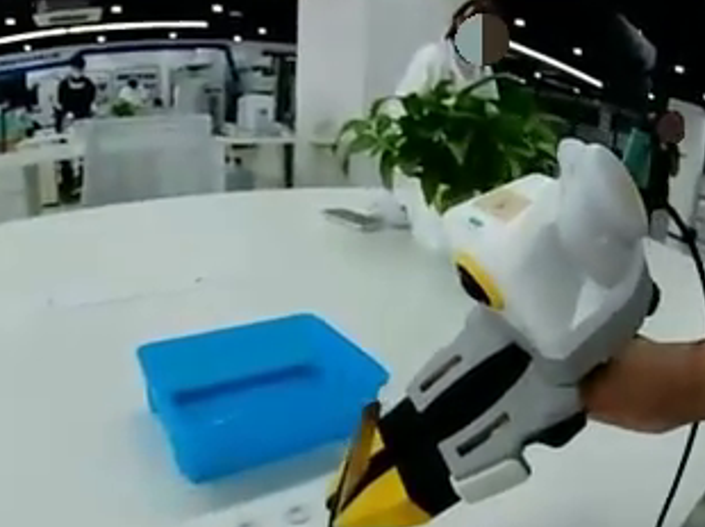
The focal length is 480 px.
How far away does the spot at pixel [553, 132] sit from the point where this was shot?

It's about 0.778 metres away.

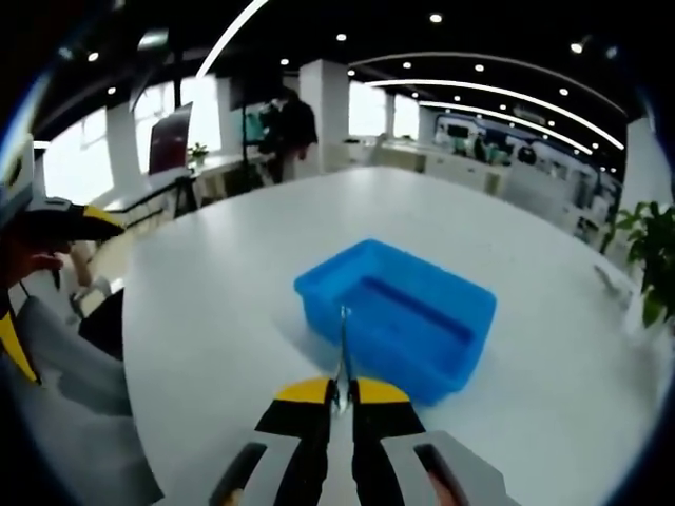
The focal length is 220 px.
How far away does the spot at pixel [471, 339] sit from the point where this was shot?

It's about 0.199 metres away.

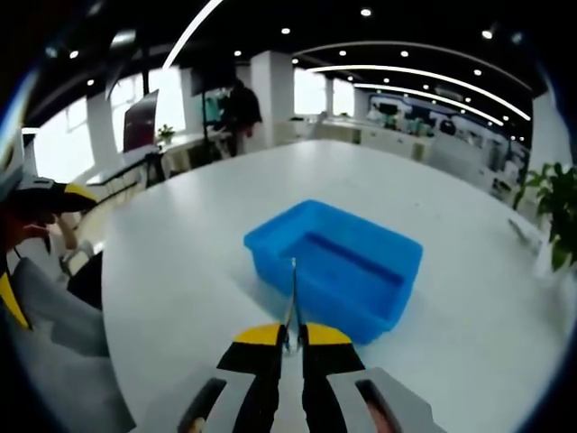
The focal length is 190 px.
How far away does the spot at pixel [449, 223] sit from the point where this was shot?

It's about 0.319 metres away.

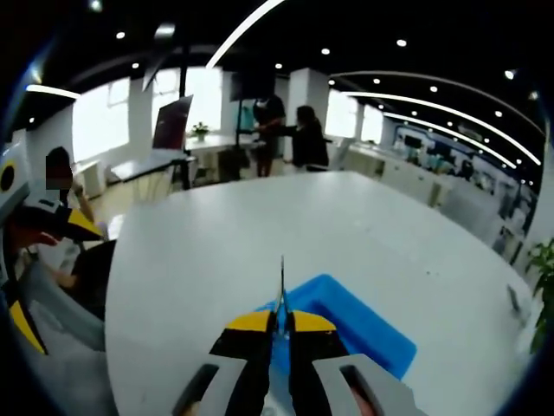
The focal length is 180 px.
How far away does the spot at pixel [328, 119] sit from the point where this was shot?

It's about 4.063 metres away.

